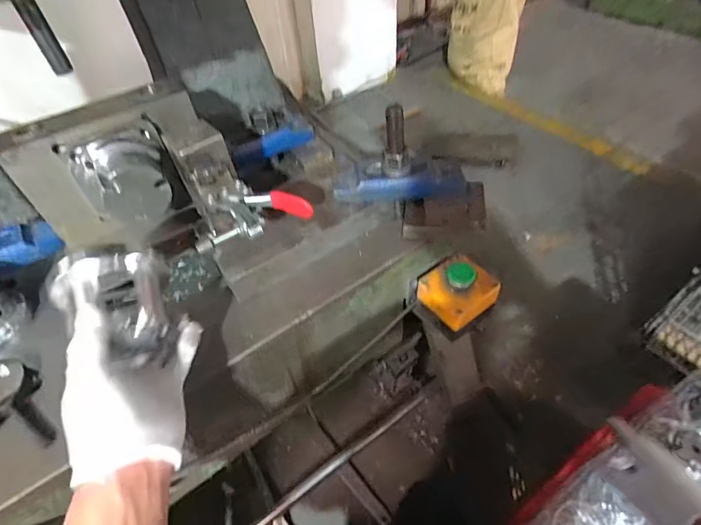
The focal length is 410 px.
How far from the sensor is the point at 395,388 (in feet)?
2.975

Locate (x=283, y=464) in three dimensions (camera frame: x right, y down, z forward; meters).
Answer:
(-0.176, 0.535, 1.090)

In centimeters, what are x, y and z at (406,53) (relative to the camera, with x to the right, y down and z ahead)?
(34.1, -127.8, 252.5)

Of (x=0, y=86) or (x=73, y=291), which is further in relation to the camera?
(x=0, y=86)

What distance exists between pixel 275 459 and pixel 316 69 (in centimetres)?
187.8

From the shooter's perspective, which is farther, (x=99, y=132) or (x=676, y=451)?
(x=676, y=451)

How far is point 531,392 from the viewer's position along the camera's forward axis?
1.181 meters

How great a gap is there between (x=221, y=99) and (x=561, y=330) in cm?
136.2

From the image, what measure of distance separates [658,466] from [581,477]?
24.5 cm

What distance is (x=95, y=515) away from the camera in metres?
0.252

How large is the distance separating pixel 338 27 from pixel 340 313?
1.986m

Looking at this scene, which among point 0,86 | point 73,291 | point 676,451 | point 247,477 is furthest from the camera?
point 0,86

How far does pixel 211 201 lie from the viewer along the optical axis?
426mm

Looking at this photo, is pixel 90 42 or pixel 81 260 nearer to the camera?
pixel 81 260

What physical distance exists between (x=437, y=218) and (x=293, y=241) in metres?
0.177

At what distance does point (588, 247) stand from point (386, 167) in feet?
4.589

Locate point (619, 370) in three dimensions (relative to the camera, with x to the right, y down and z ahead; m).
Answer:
(0.868, 0.347, 1.332)

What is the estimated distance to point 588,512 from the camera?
25.21 inches

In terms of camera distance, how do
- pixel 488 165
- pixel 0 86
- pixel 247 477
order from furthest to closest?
1. pixel 488 165
2. pixel 0 86
3. pixel 247 477

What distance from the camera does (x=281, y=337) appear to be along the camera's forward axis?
1.479 feet

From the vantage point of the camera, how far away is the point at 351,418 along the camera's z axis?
1.156m

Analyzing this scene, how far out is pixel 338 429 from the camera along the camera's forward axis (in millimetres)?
1140

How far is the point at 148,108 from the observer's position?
46.7cm
